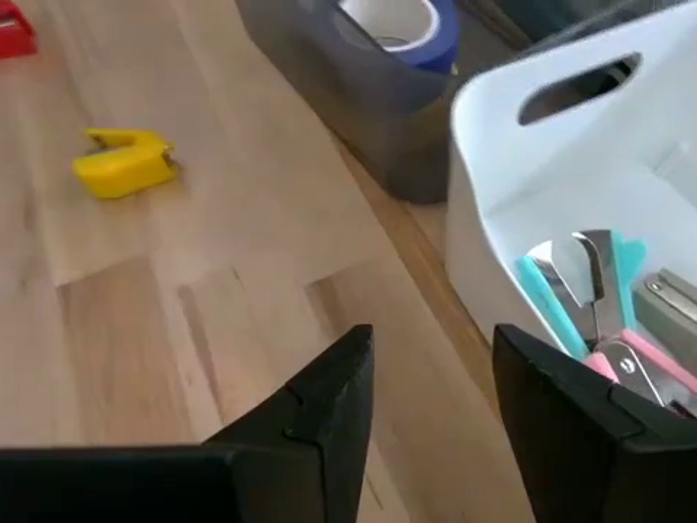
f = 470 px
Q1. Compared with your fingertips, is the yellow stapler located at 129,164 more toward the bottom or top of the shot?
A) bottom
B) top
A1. B

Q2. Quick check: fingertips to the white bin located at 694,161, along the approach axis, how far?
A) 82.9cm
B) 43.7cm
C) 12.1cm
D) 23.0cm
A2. C

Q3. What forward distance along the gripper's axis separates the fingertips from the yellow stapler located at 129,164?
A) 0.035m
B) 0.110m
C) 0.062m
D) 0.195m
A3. B

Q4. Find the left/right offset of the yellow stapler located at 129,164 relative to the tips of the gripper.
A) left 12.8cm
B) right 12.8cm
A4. A

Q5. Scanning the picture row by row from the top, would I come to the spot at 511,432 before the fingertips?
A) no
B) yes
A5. A

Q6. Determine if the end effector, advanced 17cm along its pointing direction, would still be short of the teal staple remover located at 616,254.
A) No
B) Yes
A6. A

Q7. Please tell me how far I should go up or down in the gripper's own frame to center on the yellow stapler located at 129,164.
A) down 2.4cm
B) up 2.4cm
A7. B

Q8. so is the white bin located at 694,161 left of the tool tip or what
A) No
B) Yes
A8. A

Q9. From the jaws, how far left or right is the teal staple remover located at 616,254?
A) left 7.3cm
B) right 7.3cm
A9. B

